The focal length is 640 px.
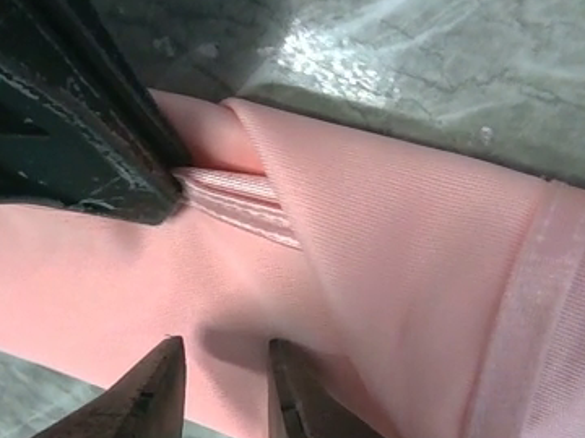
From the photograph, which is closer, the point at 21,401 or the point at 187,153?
the point at 187,153

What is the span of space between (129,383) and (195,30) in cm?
7.0

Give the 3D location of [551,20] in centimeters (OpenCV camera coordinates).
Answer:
(3.9, -3.0, 10.3)

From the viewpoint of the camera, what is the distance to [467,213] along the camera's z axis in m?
0.110

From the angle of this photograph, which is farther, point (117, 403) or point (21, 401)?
point (21, 401)

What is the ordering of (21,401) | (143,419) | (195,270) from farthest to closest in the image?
1. (21,401)
2. (195,270)
3. (143,419)

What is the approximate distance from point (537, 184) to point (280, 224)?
4.6cm

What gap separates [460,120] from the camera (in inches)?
4.51

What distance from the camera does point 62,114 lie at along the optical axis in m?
0.101

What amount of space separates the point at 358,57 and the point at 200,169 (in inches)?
1.48

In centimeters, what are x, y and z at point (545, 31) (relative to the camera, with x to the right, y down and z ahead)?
(3.9, -2.9, 10.4)

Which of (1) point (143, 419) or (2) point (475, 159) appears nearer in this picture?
(1) point (143, 419)

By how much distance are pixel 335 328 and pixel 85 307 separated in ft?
0.244

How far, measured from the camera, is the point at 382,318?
113mm

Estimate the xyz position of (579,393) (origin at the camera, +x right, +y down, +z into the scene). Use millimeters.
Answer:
(46, 28, 103)

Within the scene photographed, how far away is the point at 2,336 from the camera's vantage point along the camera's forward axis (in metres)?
0.186

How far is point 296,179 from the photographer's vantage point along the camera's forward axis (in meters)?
0.117

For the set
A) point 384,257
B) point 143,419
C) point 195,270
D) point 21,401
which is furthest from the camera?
point 21,401

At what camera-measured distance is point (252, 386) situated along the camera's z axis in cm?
15.2

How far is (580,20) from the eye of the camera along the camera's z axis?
3.99 inches

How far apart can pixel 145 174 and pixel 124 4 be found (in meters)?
0.040

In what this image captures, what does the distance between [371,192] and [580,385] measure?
46mm

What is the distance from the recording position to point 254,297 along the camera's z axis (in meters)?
0.139
